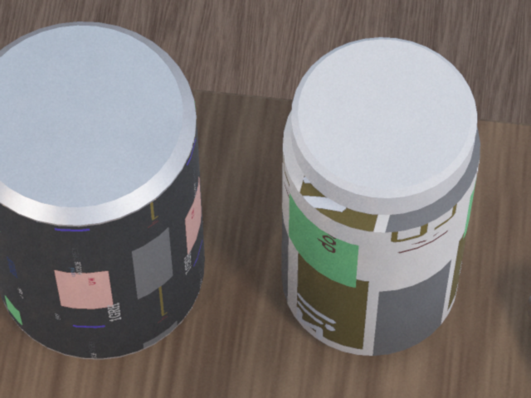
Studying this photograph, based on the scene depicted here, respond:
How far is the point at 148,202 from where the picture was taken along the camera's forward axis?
0.68 meters

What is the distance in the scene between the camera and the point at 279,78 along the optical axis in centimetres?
159.4

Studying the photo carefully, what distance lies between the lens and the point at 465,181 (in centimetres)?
68.8

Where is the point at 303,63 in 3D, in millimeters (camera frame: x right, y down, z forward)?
(27, -98, 1600)

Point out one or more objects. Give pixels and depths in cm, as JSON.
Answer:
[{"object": "jar", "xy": [377, 194], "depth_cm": 66.7}]

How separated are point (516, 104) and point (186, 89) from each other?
0.91 metres

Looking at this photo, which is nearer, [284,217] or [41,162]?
[41,162]

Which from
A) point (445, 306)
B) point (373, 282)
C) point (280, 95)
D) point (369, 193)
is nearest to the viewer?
point (369, 193)

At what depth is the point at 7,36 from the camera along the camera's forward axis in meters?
1.61

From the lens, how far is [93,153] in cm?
68.3

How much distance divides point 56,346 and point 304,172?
0.428ft

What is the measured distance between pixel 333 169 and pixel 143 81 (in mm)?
71

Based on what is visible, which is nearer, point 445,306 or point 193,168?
point 193,168

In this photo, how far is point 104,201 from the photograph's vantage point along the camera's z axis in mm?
675

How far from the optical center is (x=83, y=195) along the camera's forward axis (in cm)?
67.6

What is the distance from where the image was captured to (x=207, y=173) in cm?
80.5

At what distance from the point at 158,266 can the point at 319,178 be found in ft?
0.25

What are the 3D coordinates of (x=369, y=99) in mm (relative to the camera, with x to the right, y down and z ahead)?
(32, -31, 681)
